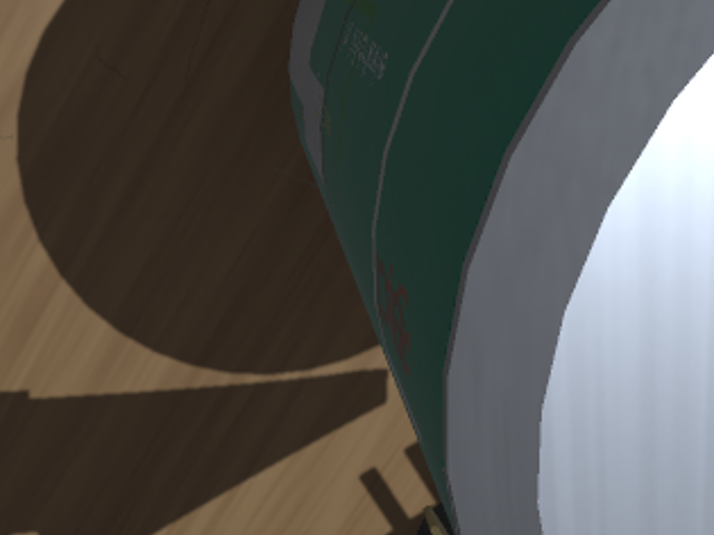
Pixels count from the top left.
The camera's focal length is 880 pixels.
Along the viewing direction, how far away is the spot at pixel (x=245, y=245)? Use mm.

157

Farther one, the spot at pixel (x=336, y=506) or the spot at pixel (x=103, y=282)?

spot at pixel (x=336, y=506)

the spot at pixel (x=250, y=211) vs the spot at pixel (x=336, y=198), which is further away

spot at pixel (x=250, y=211)

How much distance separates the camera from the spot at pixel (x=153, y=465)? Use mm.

172

